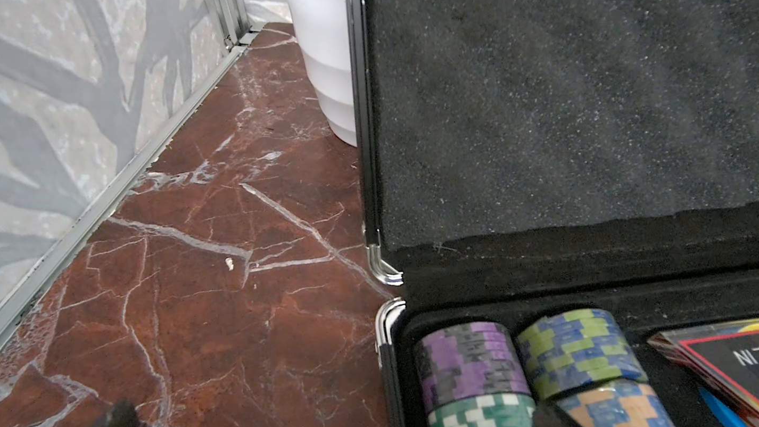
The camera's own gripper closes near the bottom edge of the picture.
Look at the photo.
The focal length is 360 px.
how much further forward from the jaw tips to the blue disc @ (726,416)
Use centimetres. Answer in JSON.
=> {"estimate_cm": 3.1}
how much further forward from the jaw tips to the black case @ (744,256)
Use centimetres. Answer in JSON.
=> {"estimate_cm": 7.0}
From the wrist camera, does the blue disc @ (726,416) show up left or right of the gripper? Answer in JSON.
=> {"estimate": "right"}
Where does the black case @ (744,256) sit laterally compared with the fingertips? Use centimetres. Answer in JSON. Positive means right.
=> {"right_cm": 17.1}
